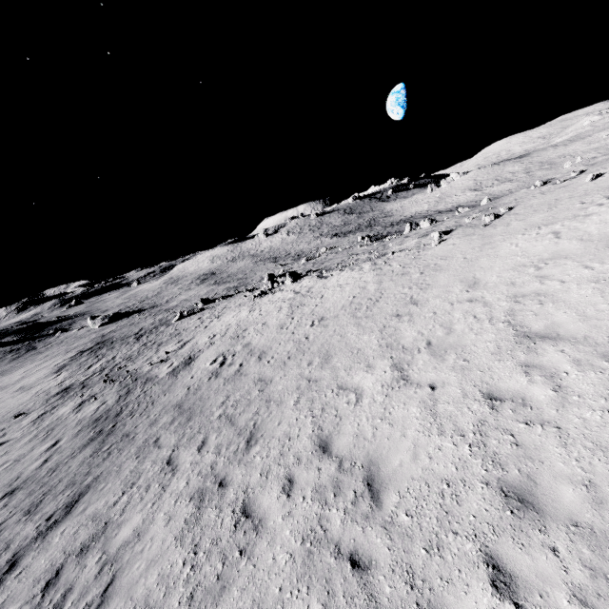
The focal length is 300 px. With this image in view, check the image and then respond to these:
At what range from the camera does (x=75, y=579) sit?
677 centimetres

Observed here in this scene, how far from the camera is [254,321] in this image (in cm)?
2173

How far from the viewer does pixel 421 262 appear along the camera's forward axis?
16203 mm

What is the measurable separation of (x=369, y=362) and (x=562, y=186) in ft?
45.8

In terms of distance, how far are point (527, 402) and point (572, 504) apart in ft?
6.58

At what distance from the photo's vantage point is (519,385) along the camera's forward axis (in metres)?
6.40

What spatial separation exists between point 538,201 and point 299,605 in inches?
720

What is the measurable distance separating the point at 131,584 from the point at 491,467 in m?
7.30

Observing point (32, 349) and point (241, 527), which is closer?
point (241, 527)

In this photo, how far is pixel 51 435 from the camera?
15547 mm

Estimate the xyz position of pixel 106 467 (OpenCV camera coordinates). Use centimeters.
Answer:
(-695, 572, 1066)

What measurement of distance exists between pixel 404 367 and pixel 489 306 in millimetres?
3372

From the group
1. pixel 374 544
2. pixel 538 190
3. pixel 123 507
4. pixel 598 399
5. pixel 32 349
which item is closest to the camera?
pixel 374 544

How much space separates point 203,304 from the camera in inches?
1780

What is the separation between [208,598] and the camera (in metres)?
5.29

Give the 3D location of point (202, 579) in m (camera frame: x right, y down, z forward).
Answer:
(-1.89, 5.09, 5.63)

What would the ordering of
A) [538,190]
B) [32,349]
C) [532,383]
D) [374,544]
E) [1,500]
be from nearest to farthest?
[374,544], [532,383], [1,500], [538,190], [32,349]

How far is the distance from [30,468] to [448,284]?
18.8m

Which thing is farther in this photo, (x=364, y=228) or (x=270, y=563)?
(x=364, y=228)

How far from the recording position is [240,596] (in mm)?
5113

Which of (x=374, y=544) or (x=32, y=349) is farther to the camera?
(x=32, y=349)

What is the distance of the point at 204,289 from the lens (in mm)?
65688

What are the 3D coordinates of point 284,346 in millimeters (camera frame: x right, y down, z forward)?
(-925, 2008, 14438)
